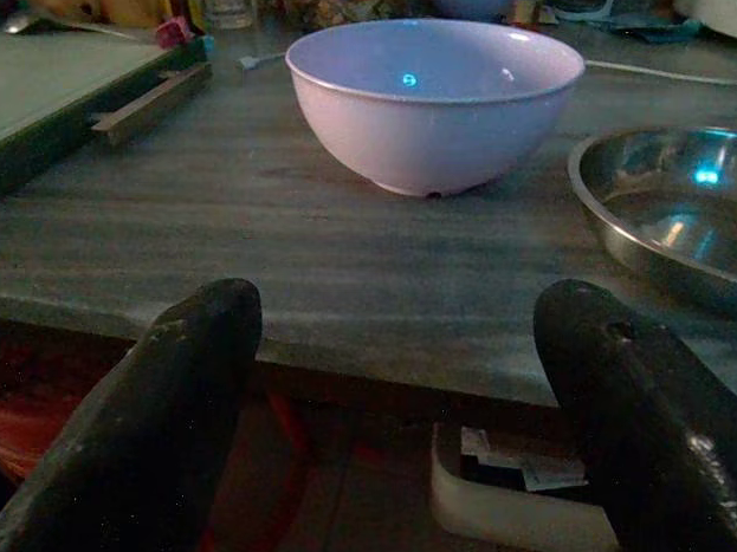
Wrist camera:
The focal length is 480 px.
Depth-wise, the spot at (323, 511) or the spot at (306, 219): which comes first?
the spot at (306, 219)
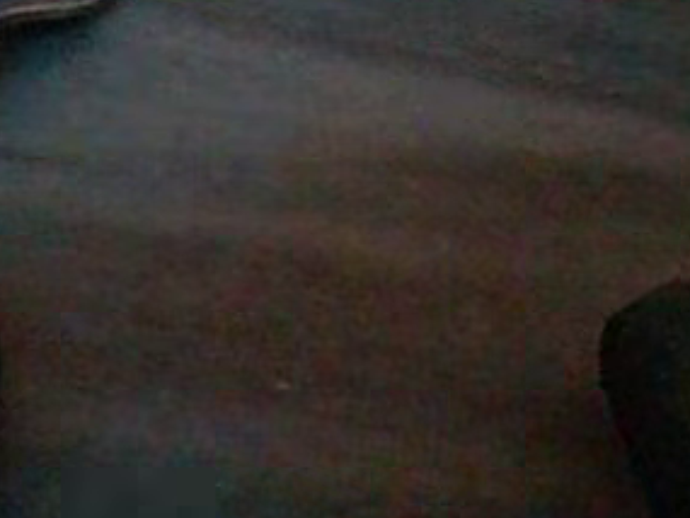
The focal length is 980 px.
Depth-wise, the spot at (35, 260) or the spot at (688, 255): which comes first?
the spot at (35, 260)
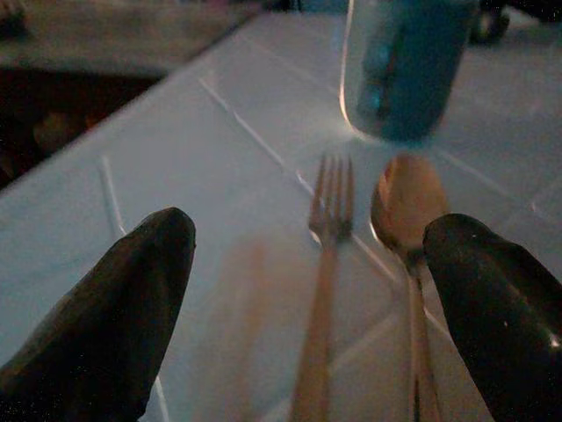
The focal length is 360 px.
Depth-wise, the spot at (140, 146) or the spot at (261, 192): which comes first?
the spot at (261, 192)
